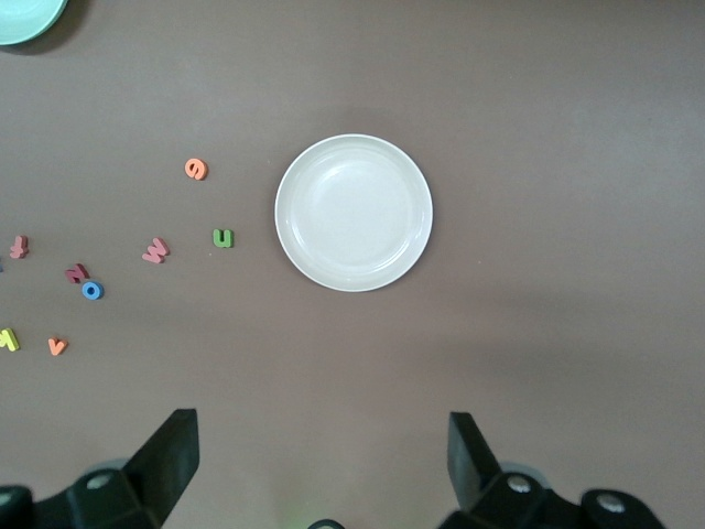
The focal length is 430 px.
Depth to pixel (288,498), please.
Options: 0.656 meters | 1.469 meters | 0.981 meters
0.656 meters
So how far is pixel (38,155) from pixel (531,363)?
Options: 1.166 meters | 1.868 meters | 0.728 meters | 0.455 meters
0.728 meters
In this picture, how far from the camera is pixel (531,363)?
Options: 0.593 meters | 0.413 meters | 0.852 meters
0.593 meters
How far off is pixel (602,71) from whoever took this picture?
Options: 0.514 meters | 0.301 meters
0.514 meters
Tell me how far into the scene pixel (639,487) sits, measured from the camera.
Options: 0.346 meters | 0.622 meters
0.622 meters
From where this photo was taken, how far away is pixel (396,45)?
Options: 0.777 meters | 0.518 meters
0.518 meters
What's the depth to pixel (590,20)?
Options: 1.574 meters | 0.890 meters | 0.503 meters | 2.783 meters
0.503 meters
